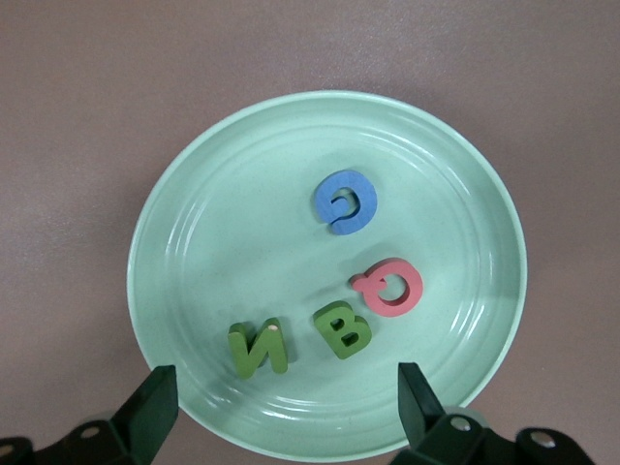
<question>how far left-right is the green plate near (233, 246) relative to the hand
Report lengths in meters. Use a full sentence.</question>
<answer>The side offset from the fingertips to the green plate near (233, 246) works out to 0.030 m to the left.</answer>
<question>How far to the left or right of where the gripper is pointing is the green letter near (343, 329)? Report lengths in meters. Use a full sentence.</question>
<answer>With respect to the gripper tips, the lateral displacement of the green letter near (343, 329) is 0.029 m to the right.</answer>
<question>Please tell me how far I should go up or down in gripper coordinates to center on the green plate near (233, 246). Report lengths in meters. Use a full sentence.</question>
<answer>The TCP, moving up or down in gripper coordinates to center on the green plate near (233, 246), needs to go 0.049 m up.</answer>
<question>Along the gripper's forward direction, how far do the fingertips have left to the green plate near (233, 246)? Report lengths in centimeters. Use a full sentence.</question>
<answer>For the fingertips to be even with the green plate near (233, 246), the arm must advance 4.1 cm.</answer>
